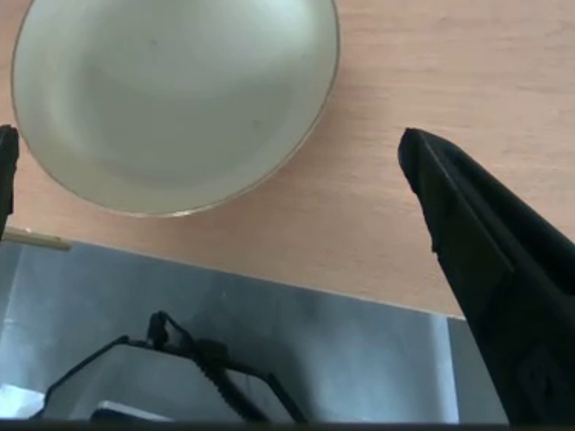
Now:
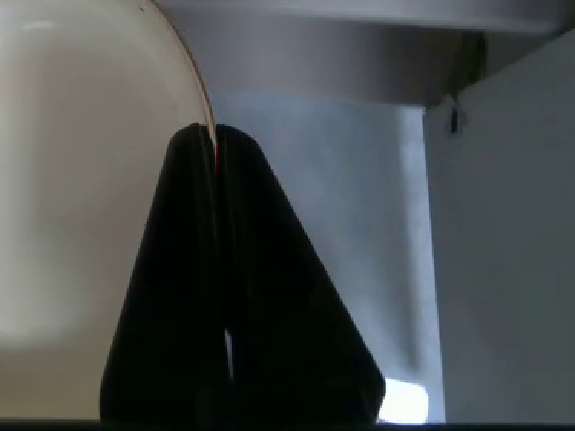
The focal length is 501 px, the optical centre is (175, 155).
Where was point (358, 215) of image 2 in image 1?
[405, 358]
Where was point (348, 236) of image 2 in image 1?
[398, 376]
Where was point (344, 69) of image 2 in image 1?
hidden
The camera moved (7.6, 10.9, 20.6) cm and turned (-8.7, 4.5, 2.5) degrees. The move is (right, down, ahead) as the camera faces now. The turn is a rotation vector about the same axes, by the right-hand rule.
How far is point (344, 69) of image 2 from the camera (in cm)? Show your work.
In image 1: hidden, so can't triangulate
Depth ≈ 60.9 cm
